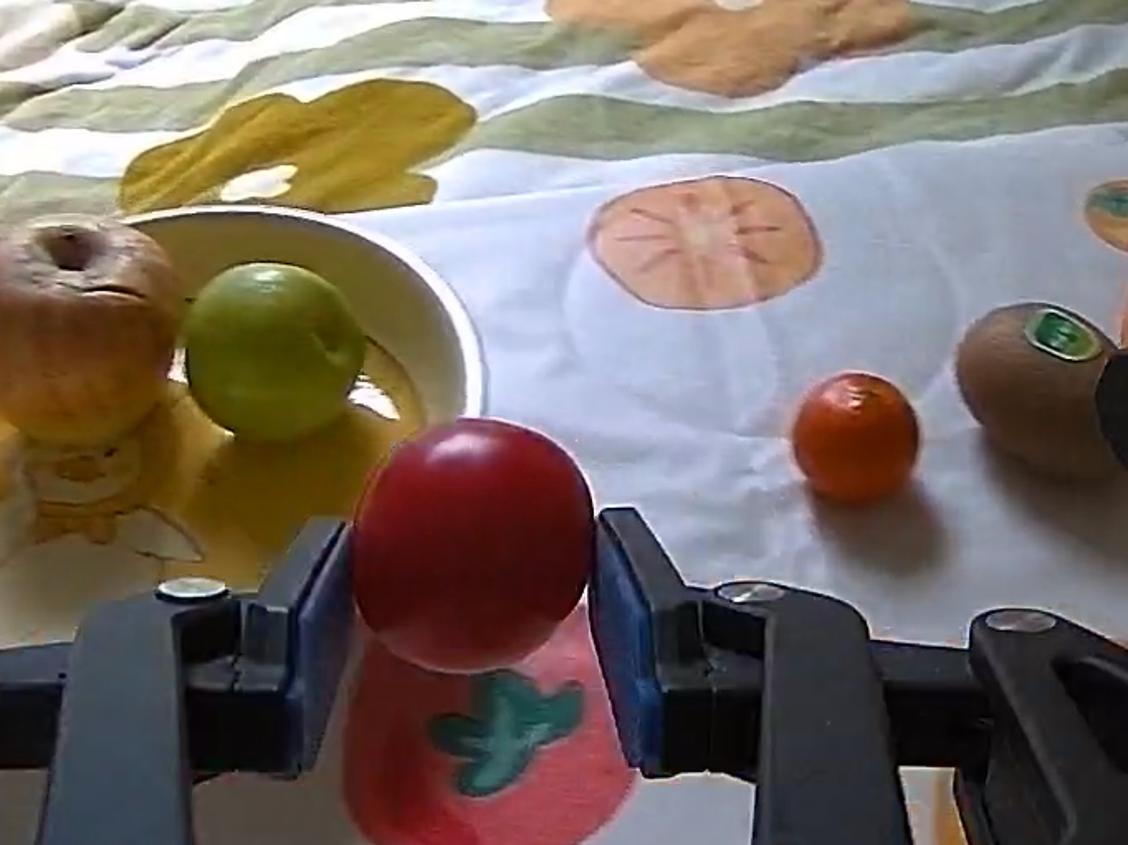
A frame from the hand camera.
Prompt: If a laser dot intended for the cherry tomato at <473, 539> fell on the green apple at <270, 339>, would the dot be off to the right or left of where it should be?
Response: left

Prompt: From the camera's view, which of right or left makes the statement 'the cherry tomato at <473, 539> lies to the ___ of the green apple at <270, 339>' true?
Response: right

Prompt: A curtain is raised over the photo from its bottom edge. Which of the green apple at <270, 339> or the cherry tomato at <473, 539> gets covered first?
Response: the cherry tomato

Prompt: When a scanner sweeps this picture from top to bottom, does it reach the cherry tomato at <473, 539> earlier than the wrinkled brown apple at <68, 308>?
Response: no

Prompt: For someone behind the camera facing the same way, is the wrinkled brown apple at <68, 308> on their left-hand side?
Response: yes

